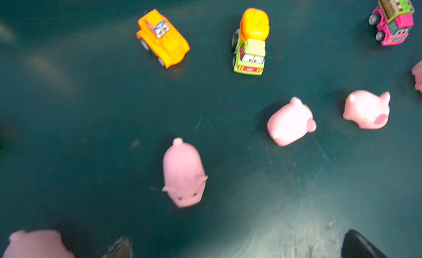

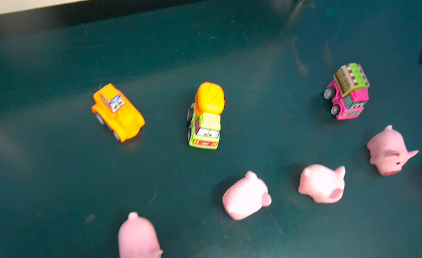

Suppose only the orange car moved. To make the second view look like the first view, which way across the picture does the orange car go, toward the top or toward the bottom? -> toward the top
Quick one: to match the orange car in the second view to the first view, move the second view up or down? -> up
